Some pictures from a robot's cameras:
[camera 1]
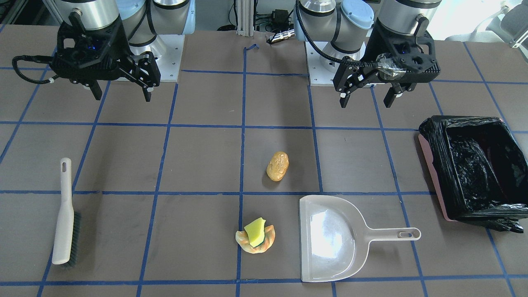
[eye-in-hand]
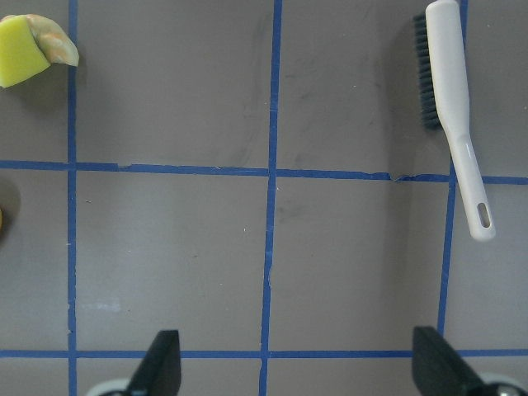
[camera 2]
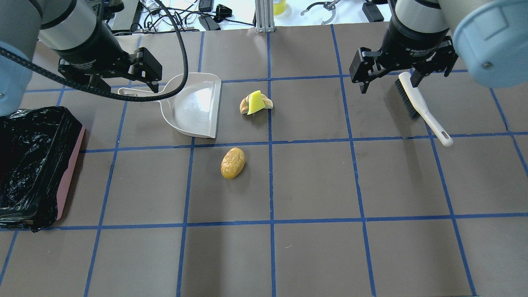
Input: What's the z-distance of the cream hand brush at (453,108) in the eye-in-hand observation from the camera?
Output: 43.3 centimetres
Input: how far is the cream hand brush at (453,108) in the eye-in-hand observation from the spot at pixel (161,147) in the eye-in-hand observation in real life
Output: 34.5 centimetres
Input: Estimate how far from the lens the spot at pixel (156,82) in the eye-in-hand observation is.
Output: 45.9 centimetres
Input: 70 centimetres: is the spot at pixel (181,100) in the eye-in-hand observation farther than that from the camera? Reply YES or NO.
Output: NO
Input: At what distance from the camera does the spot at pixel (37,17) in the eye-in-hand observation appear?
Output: 41.3 centimetres
